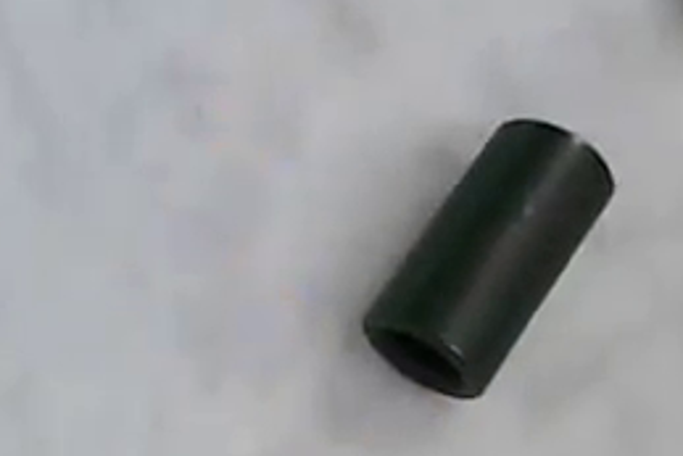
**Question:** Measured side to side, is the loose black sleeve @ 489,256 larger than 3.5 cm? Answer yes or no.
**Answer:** No

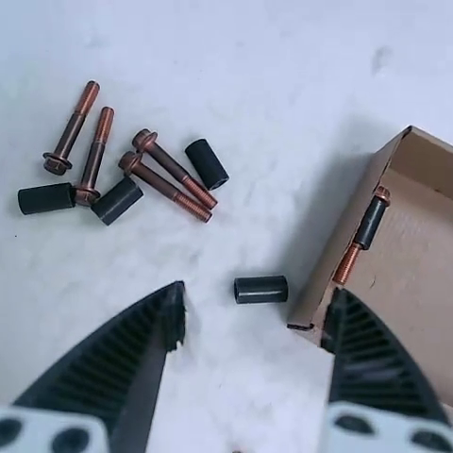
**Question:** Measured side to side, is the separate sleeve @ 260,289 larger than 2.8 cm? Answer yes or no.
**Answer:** No

